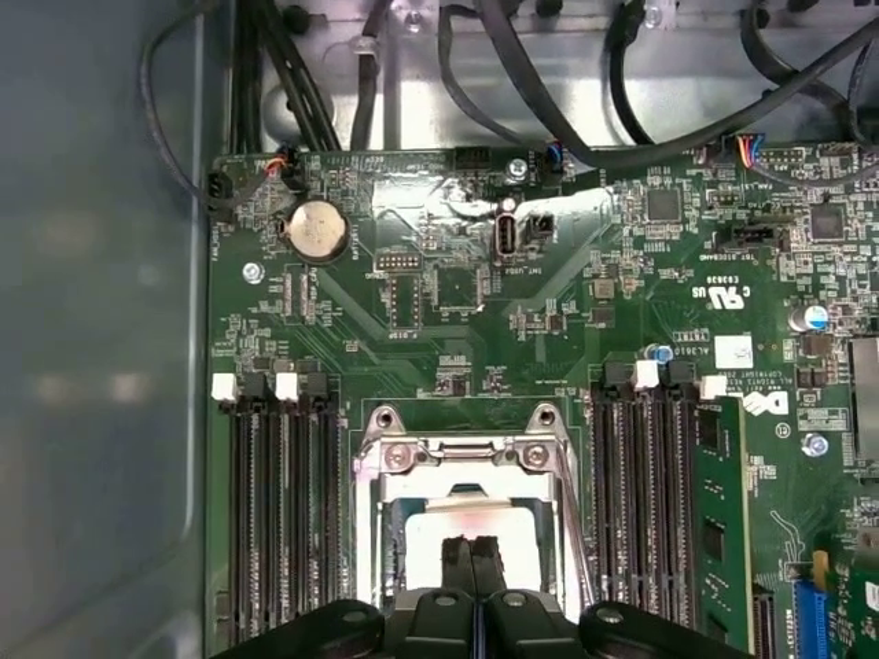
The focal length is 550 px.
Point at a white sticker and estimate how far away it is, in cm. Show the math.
Position in the image: (734, 350)
Edges: (714, 352), (751, 352)
Size in pixels = 751 - 714 = 37 px
Real size ~ 1.3 cm
Distance from the camera = focal length * real size / size in pixels = 550 * 1.3 / 37 = 19.3 cm
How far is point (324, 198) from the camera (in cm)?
19.5
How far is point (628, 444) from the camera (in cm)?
18.4
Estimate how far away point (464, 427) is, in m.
0.19
